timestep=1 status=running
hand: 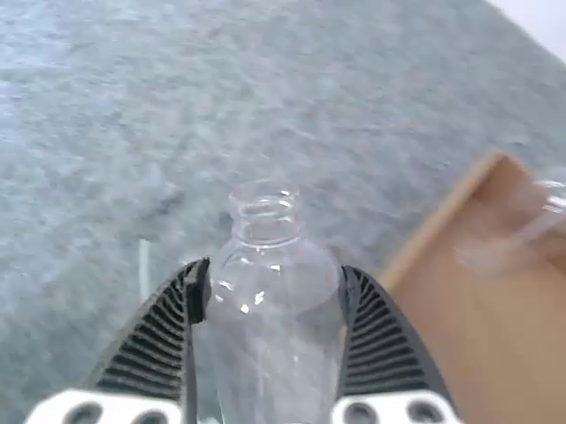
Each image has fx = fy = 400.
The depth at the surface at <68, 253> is 10.5 inches.
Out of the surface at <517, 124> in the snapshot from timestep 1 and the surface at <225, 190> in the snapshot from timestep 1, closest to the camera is the surface at <225, 190> in the snapshot from timestep 1.
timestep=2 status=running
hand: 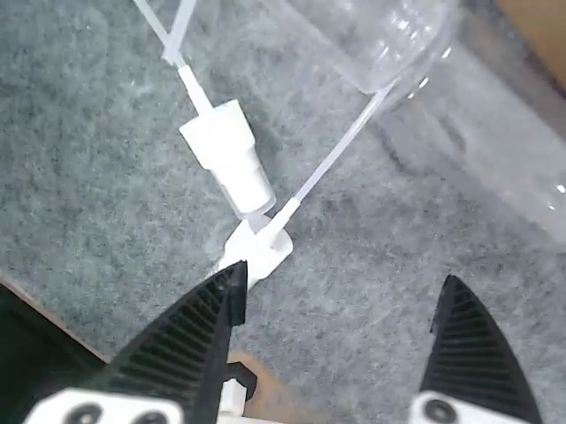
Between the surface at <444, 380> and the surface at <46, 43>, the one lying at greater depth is the surface at <46, 43>.
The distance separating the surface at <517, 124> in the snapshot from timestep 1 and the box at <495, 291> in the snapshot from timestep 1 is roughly 6.3 inches.
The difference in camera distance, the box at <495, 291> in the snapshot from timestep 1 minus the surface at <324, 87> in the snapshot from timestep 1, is -2.1 inches.
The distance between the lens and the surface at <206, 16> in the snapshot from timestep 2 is 5.9 inches.
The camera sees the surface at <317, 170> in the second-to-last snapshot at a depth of 12.3 inches.
